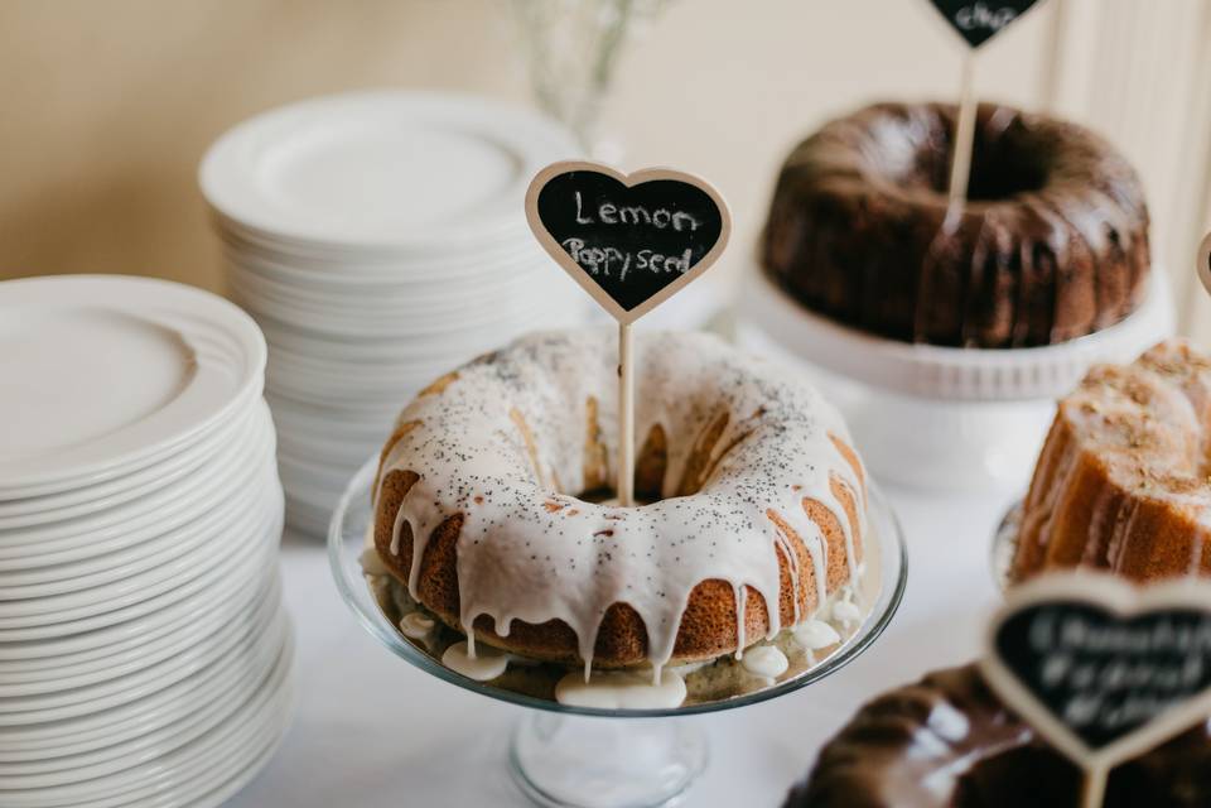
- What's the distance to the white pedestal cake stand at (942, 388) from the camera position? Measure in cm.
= 123.4
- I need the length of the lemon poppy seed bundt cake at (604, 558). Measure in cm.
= 24.3
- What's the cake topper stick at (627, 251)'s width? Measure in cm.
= 8.7
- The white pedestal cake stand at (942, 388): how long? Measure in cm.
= 28.2
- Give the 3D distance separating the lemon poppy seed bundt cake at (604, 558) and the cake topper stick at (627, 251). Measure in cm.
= 15.7
